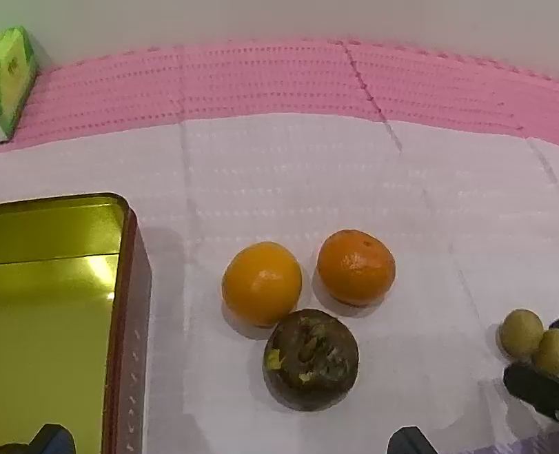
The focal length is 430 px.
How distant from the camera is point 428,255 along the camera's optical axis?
0.239 metres

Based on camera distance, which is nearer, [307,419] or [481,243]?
[307,419]

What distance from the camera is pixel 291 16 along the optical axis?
1.294 feet

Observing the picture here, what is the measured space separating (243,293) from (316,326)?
3.4 cm

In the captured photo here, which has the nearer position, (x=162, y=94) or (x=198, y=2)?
(x=162, y=94)

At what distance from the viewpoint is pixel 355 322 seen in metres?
0.205

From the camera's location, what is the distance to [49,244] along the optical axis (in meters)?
0.206

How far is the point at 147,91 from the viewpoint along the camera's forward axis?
342mm

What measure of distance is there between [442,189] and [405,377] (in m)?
0.144

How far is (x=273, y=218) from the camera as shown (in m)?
0.248

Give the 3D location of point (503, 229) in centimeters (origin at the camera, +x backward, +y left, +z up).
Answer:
(-26.1, -15.2, 0.5)

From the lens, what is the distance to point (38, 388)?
0.167m

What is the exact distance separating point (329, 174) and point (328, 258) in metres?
0.092

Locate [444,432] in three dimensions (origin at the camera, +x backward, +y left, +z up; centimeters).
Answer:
(-16.9, -7.9, -9.0)

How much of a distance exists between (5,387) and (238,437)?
11.9cm

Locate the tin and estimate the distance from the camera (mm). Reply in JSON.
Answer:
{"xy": [118, 342], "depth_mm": 140}

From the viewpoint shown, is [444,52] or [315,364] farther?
[444,52]

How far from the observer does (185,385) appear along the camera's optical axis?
177 millimetres
